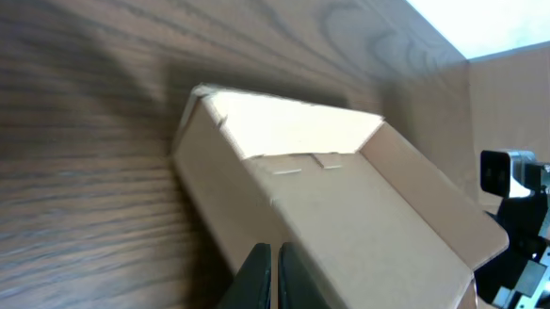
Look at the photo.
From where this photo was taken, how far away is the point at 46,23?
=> 4.6 inches.
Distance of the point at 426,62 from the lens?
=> 21.4 inches.
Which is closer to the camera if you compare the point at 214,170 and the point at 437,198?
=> The point at 214,170.
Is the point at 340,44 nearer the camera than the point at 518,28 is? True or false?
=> True.
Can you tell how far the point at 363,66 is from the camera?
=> 13.4 inches.
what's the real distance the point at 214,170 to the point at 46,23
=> 3.4 inches.
